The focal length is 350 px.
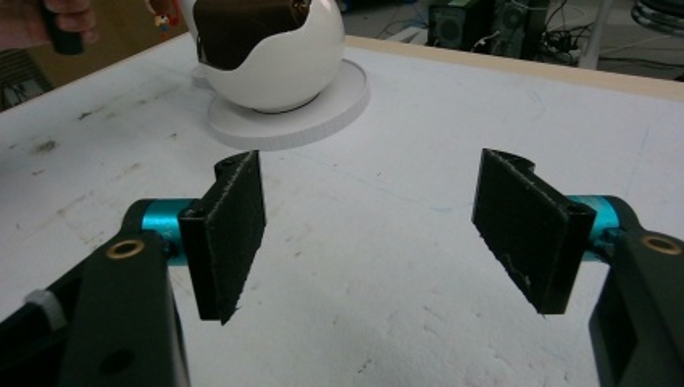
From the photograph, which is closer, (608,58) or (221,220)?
(221,220)

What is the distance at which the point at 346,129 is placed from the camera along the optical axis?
31.7cm

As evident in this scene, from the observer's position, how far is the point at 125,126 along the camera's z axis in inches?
15.50

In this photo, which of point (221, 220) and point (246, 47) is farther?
point (246, 47)

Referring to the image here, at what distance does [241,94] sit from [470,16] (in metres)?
1.410

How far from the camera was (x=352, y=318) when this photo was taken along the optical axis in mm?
183

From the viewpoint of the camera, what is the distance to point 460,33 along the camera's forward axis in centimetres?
142.4

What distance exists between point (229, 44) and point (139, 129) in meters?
0.176

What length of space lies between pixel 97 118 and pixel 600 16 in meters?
1.749

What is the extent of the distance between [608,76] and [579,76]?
24mm

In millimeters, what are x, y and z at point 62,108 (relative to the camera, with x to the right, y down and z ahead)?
(-372, -112, 463)

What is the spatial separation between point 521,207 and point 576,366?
4.36 inches

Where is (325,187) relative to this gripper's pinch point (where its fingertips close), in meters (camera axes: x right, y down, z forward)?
(-0.021, -0.010, 0.151)

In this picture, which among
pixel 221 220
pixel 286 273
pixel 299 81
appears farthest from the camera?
pixel 299 81

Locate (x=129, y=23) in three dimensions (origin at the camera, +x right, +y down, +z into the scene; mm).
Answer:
(-994, -797, 1633)

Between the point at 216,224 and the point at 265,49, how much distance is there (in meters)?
0.219

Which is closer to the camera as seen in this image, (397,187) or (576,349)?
(576,349)

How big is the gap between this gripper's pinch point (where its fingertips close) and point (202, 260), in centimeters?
5.4

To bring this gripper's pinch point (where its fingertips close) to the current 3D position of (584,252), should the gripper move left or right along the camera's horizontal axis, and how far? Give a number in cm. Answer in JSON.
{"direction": "right", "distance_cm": 4.5}

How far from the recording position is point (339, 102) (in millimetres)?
328

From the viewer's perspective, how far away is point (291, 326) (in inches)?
7.29

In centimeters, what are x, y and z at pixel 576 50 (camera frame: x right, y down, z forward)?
(109.2, -66.1, 161.6)

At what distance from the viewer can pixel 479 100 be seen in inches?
12.51

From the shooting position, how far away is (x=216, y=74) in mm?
290

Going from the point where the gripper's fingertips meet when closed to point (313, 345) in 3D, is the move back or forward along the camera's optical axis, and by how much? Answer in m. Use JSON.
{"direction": "forward", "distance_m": 0.064}

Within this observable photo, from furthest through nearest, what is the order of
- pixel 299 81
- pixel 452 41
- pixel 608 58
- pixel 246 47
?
pixel 608 58 > pixel 452 41 > pixel 299 81 > pixel 246 47

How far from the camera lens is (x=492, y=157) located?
0.335 ft
